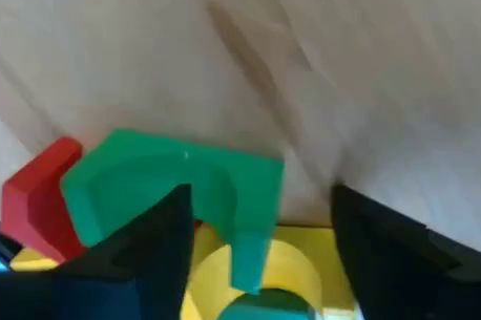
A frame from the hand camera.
Prompt: In the gripper frame, how far must I translate up or down so I'm aligned with the red block?
Response: 0.4 cm down

Prompt: If I'm the end effector, what's the offset to the green arch from my fingertips?
Response: 4.1 cm left, 0.9 cm up and 0.4 cm forward

Prompt: The red block, left or right of the fingertips, and how much?
Response: 7.6 cm left

